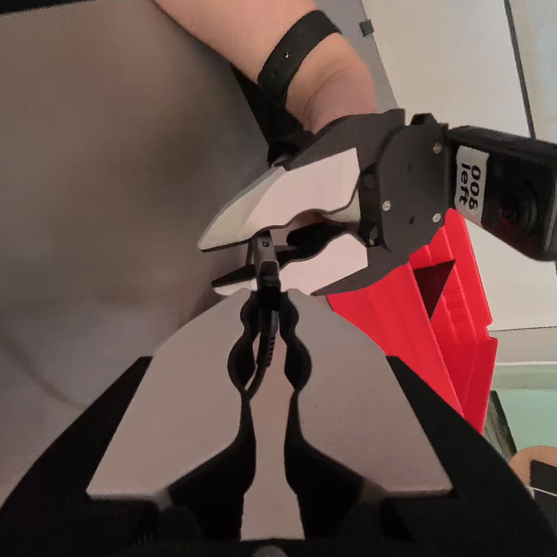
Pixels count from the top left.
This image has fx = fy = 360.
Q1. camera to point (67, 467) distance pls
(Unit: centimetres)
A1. 6 centimetres

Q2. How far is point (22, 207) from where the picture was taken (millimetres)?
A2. 195 millimetres

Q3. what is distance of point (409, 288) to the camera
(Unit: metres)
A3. 0.32 metres

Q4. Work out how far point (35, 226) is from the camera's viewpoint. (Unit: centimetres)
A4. 20 centimetres

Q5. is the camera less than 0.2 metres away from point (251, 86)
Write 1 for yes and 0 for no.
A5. 0

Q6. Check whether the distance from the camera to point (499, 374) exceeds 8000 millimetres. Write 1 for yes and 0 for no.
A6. 0

